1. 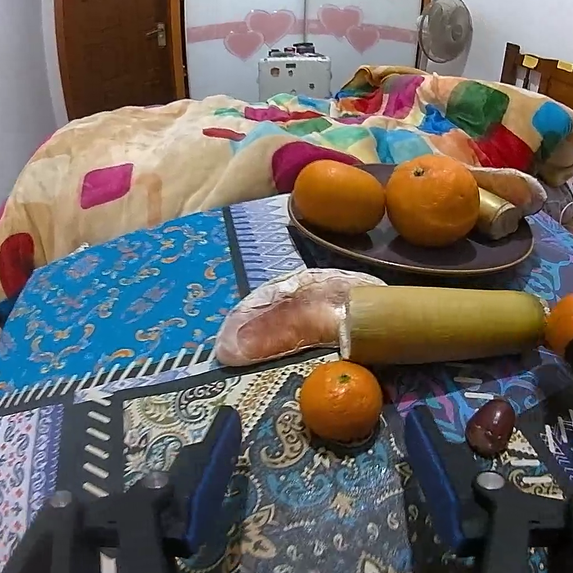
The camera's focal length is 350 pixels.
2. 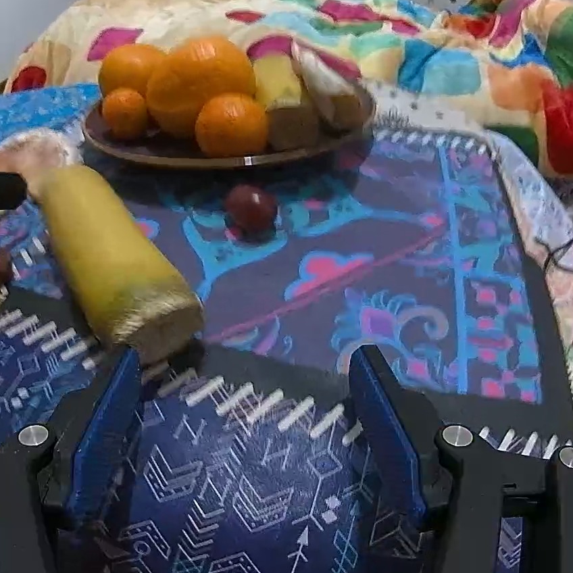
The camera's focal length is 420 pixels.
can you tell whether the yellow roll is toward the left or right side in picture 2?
left

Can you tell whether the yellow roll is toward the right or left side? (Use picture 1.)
right

